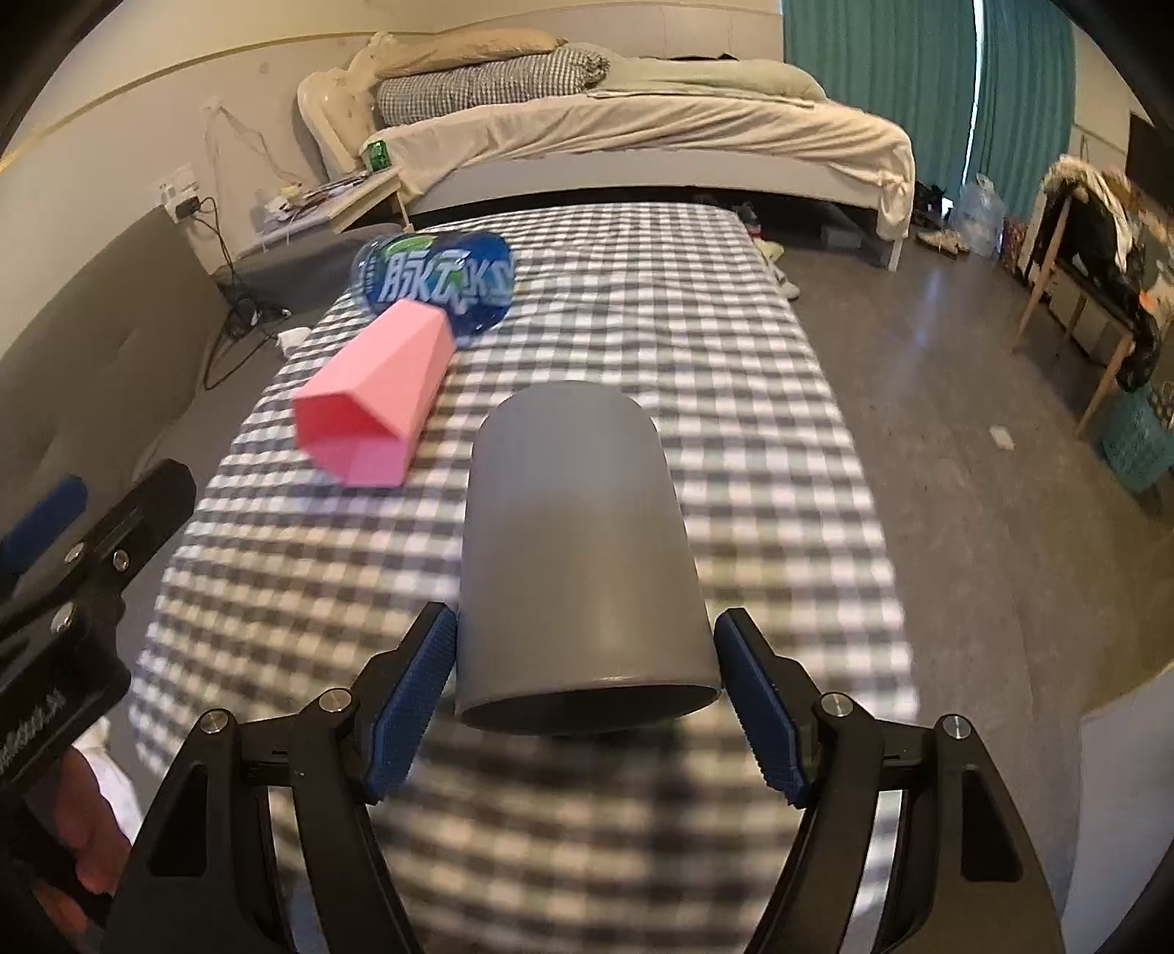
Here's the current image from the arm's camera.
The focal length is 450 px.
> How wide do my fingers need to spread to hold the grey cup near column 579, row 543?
60 millimeters
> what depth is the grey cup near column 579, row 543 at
103 millimeters
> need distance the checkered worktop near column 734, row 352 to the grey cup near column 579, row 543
194 millimeters
